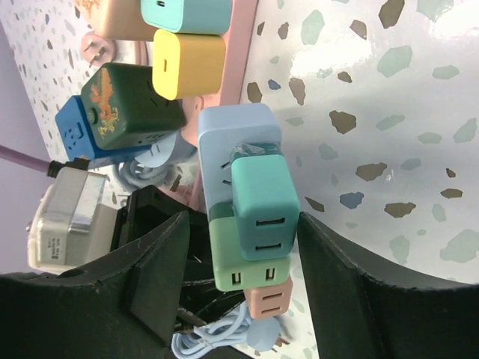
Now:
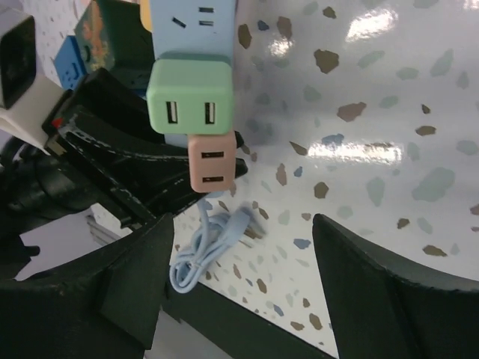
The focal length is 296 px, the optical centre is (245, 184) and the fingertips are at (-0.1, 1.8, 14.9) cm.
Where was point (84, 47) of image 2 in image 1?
[90, 109]
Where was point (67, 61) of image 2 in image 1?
[71, 120]
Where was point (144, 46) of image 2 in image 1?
[154, 108]
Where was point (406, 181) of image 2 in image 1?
[433, 241]
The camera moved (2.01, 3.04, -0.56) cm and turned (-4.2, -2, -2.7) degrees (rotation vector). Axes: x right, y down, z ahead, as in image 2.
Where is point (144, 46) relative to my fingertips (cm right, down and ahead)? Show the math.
In image 1: (154, 108)
Lens distortion: small
With the camera's turn undone = (154, 108) rotated by (4.2, 2, 2.7) degrees = (168, 81)
Parallax in y = 81 - 46 = 35 px
Pixels from centre = 81 - 184 = -103 px
Depth = (focal length * move down - pixels from centre * move ahead) / parallax = (296 * 3.04 - (-103) * (-0.56)) / 35 = (899.84 - 57.68) / 35 = 842.16 / 35 = 24.1 cm
Right of the camera = (x - centre x) * depth / focal length = (144 - 245) * 24.1 / 296 = -8.2 cm
Down from the camera = (y - centre y) * depth / focal length = (46 - 184) * 24.1 / 296 = -11.2 cm
Offset = (right, down, depth) - fingertips = (-8.2, -11.2, 24.1) - (-0.1, 1.8, 14.9) = (-8.1, -13.0, 9.2) cm
Between the fingers? no
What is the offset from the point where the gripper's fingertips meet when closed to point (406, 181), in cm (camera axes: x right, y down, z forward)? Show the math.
In image 1: (433, 241)
Lens distortion: small
With the camera's turn undone = (433, 241) rotated by (4.2, 2, 2.7) degrees = (443, 229)
Parallax in y = 229 - 181 = 48 px
Pixels from centre = 229 - 184 = 45 px
Depth = (focal length * move down - pixels from centre * move ahead) / parallax = (296 * 3.04 - 45 * (-0.56)) / 48 = (899.84 - (-25.2)) / 48 = 925.04 / 48 = 19.3 cm
Right of the camera = (x - centre x) * depth / focal length = (406 - 245) * 19.3 / 296 = 10.5 cm
Down from the camera = (y - centre y) * depth / focal length = (181 - 184) * 19.3 / 296 = -0.2 cm
Offset = (right, down, depth) - fingertips = (10.5, -0.2, 19.3) - (-0.1, 1.8, 14.9) = (10.6, -2.0, 4.4) cm
Between the fingers? no
